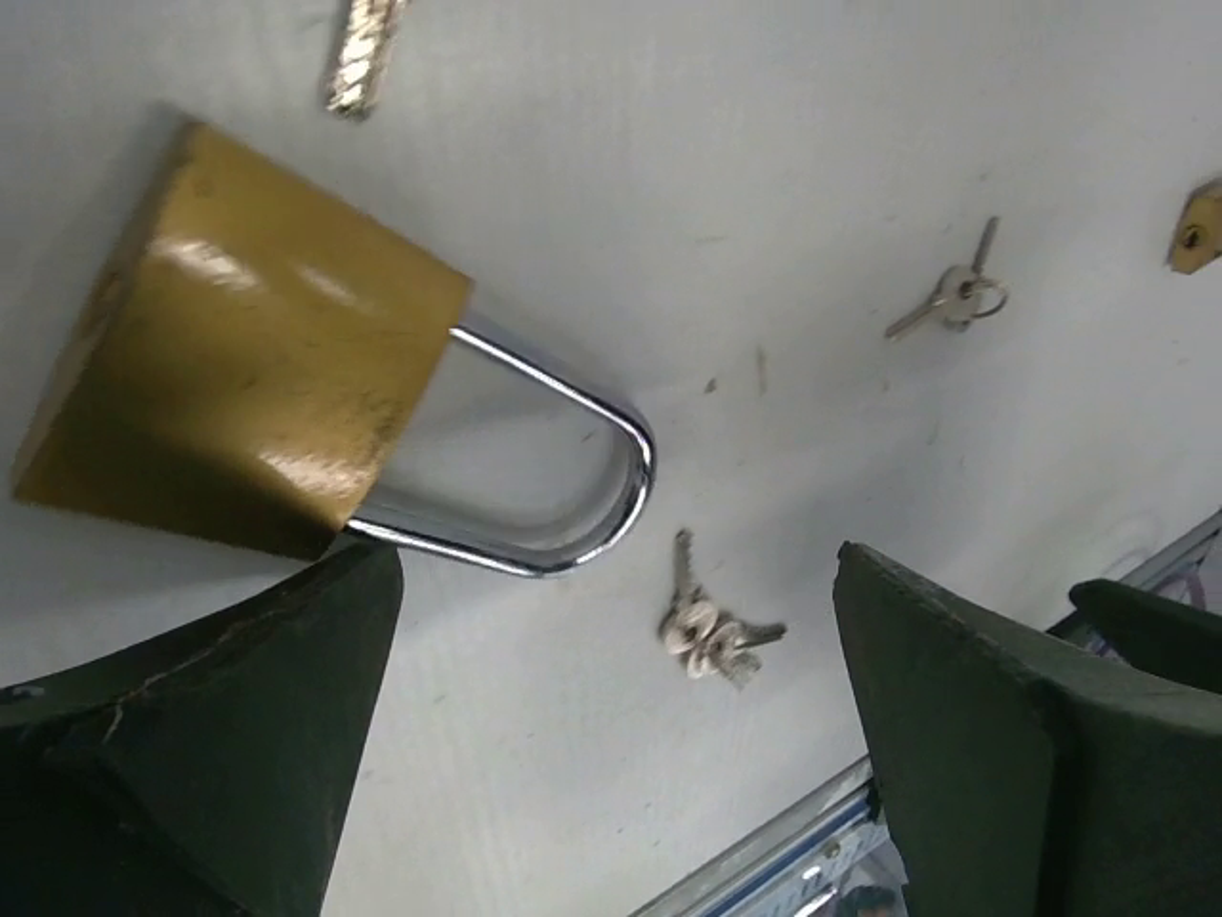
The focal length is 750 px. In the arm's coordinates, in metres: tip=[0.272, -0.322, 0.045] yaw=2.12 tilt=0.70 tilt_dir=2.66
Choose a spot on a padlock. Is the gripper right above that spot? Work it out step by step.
Padlock: pixel (249, 362)
Spot straight below the gripper: (542, 495)
Gap right in the picture ≈ -0.054 m
Gap up in the picture ≈ 0.052 m
Picture right, in the arm's axes = (cos(yaw), sin(yaw)) = (cos(2.12), sin(2.12)) = (-0.522, 0.853)
Picture up, in the arm's axes = (-sin(yaw), cos(yaw)) = (-0.853, -0.522)
Move = gap right × picture right + gap up × picture up = -0.054 × (-0.522, 0.853) + 0.052 × (-0.853, -0.522) = (-0.016, -0.073) m
Target = tip + move = (0.272, -0.322) + (-0.016, -0.073) = (0.256, -0.395) m
Distance to move = √((-0.016)² + (-0.073)²) = 0.075 m
Lined up (within 0.02 m)? 0.075 ≥ 0.02, so no
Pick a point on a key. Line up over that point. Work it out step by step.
Key: pixel (371, 27)
Spot straight below the gripper: (542, 495)
Gap right in the picture ≈ -0.025 m
Gap up in the picture ≈ 0.091 m
Picture right, in the arm's axes = (cos(yaw), sin(yaw)) = (cos(2.12), sin(2.12)) = (-0.522, 0.853)
Picture up, in the arm's axes = (-sin(yaw), cos(yaw)) = (-0.853, -0.522)
Move = gap right × picture right + gap up × picture up = -0.025 × (-0.522, 0.853) + 0.091 × (-0.853, -0.522) = (-0.065, -0.069) m
Target = tip + move = (0.272, -0.322) + (-0.065, -0.069) = (0.207, -0.391) m
Distance to move = √((-0.065)² + (-0.069)²) = 0.095 m
Lined up before the move (within 0.02 m)? 0.095 ≥ 0.02, so no
